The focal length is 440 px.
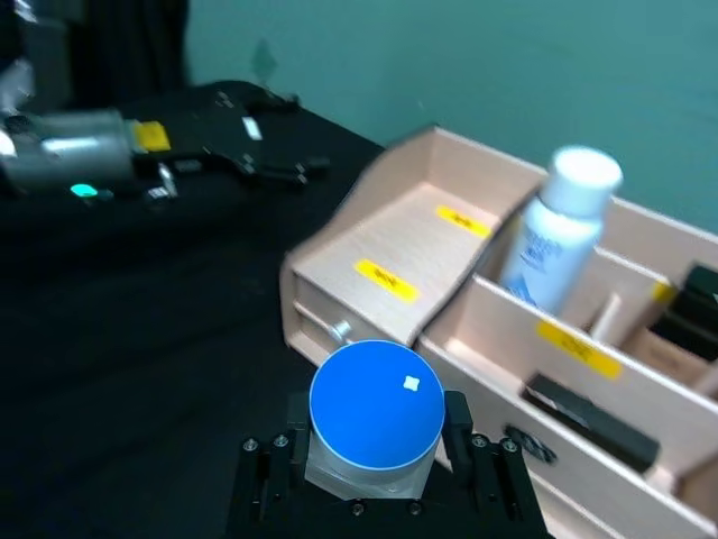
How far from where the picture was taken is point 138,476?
28.0 centimetres

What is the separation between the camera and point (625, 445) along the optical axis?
251 mm

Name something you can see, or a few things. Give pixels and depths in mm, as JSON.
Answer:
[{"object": "round blue lid", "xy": [376, 405], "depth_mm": 151}]

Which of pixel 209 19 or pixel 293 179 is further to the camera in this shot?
pixel 209 19

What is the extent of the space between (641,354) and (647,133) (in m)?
0.259

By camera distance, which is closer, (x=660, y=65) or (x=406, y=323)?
(x=406, y=323)

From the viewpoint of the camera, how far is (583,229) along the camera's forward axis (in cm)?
24.1

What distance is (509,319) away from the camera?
28.3 cm

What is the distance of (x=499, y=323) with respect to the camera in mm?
291

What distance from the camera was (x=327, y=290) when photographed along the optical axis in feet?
0.993

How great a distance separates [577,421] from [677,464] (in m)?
0.059

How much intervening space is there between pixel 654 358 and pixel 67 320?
438 mm

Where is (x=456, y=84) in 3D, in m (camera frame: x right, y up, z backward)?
(0.121, 0.225, -0.534)

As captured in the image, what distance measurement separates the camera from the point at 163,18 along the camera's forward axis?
0.827 meters

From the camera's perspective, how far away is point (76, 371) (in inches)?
13.19

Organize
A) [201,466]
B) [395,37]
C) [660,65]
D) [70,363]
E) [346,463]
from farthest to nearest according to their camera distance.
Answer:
[395,37] → [660,65] → [70,363] → [201,466] → [346,463]

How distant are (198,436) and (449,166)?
0.295 metres

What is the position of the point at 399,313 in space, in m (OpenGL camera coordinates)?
(0.029, -0.029, -0.291)
